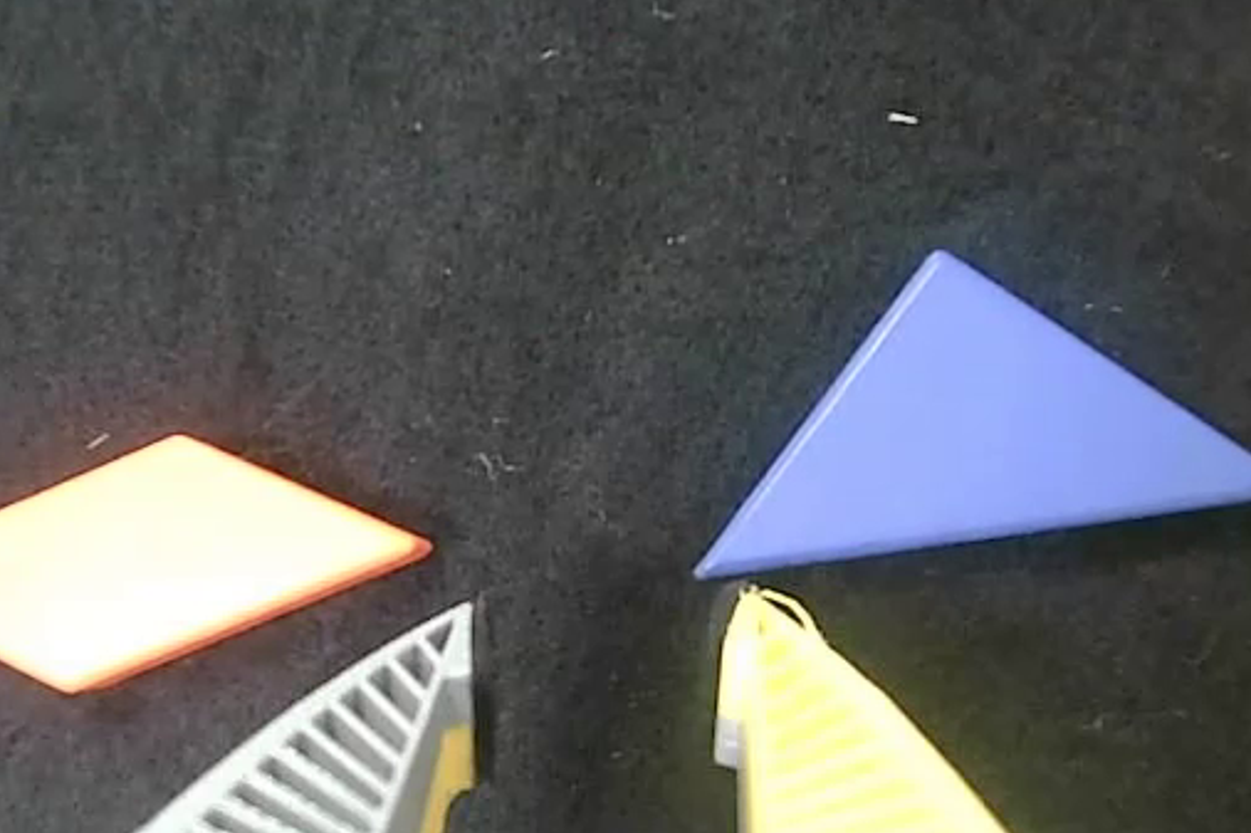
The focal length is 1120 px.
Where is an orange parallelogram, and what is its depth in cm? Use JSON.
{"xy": [137, 559], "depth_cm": 15.1}
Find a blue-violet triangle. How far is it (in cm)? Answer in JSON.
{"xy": [990, 436], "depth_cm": 12.9}
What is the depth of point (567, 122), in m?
0.15
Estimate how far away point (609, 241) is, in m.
0.15
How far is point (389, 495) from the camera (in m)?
0.15
